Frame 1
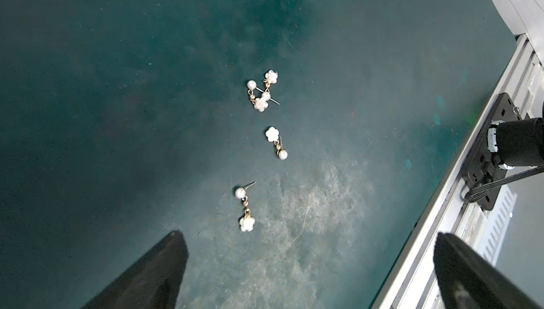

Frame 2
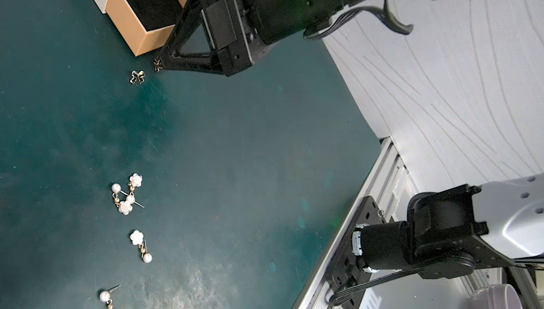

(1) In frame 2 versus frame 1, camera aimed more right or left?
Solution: Right
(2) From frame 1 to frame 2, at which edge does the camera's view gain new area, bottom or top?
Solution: Top
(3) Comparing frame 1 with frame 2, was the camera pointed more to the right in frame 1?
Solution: No
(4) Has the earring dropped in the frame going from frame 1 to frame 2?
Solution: Yes
